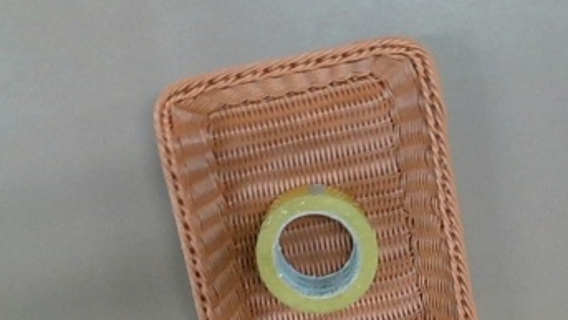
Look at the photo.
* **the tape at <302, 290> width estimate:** 11.0 centimeters.
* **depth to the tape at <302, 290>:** 59.0 centimeters.
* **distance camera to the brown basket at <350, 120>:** 59.6 centimeters.
